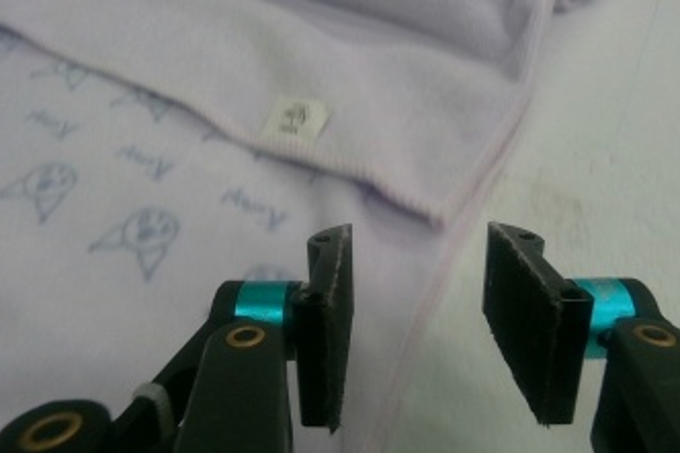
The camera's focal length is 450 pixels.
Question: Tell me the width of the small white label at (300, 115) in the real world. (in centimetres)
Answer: 2.4 cm

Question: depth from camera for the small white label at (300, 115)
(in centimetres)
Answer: 19.3 cm

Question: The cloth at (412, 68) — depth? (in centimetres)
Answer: 21.0 cm

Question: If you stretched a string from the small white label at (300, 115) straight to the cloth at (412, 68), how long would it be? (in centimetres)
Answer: 6.0 cm

